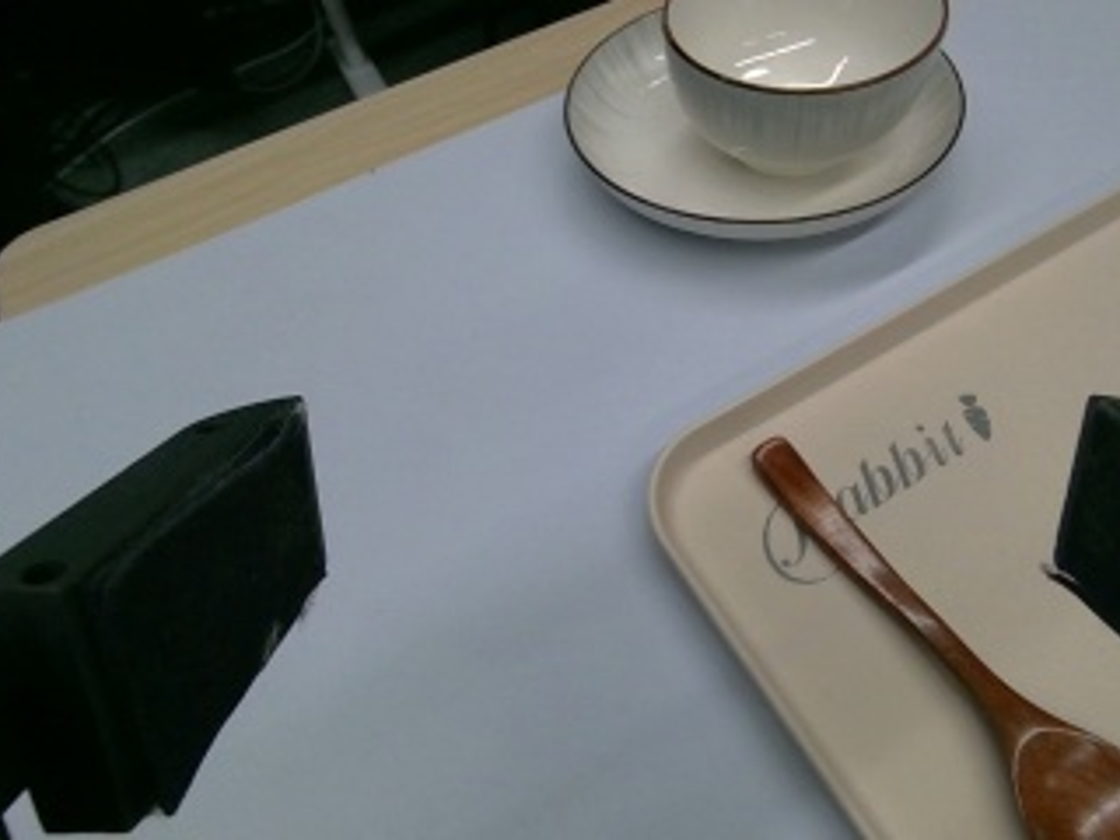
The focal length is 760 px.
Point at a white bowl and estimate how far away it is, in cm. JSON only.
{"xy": [789, 47], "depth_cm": 35.5}
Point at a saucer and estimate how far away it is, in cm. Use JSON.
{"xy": [677, 180], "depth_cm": 35.8}
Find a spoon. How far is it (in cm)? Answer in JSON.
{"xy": [1086, 792], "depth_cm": 19.6}
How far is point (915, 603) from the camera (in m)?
0.23
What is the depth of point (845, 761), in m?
0.22
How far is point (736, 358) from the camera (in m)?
0.30
